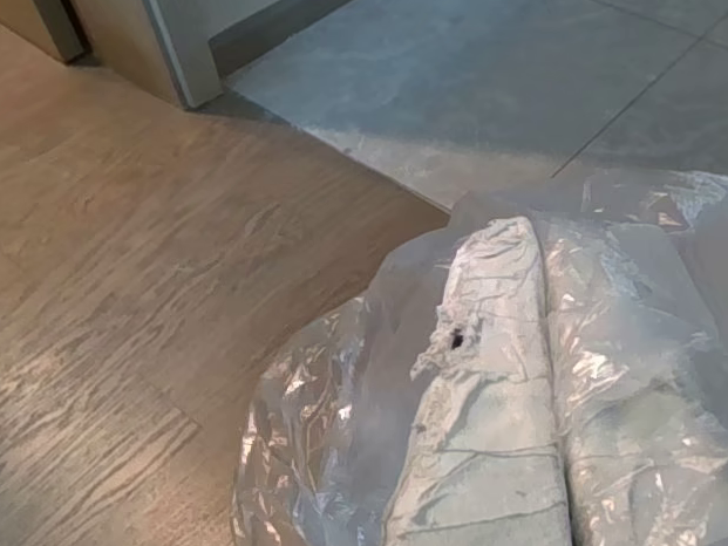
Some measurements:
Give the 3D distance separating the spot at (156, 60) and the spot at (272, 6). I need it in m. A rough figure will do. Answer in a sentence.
The distance from the spot at (156, 60) to the spot at (272, 6) is 0.25 m.
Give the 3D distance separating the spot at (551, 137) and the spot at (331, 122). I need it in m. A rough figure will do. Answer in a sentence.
The distance from the spot at (551, 137) to the spot at (331, 122) is 0.36 m.
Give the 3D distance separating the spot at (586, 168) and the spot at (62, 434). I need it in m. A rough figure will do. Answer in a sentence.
The distance from the spot at (586, 168) to the spot at (62, 434) is 0.79 m.
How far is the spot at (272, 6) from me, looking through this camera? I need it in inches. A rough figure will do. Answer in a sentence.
The range from the camera to the spot at (272, 6) is 55 in.
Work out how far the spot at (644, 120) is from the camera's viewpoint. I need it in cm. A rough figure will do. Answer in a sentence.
From where the picture was taken, the spot at (644, 120) is about 118 cm away.
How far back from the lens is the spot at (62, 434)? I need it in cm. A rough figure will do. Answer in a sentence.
The camera sees the spot at (62, 434) at a depth of 94 cm.
